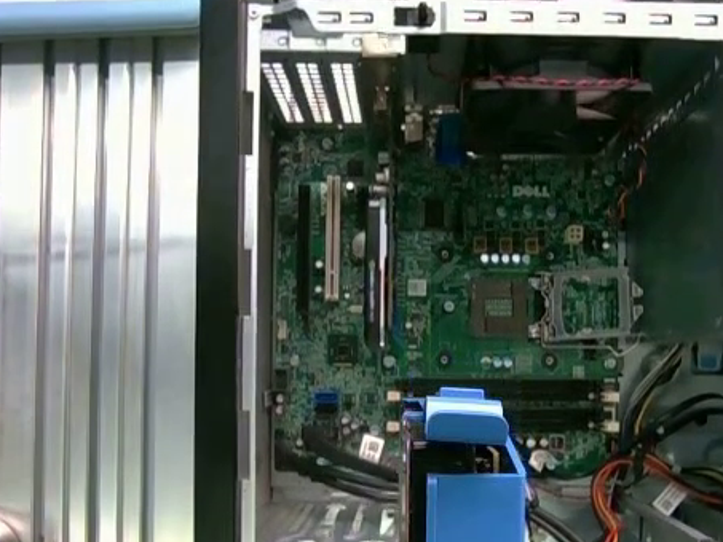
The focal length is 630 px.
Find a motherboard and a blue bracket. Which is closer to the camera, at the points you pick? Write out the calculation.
Motherboard: pixel (433, 270), depth ~ 44.9 cm
Blue bracket: pixel (474, 533), depth ~ 12.7 cm
Depths: 12.7 < 44.9
Closer to the camera: blue bracket
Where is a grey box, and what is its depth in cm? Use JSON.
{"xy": [706, 246], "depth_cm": 33.6}
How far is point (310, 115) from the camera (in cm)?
42.3
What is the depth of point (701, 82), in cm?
34.2
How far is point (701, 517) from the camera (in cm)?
41.4
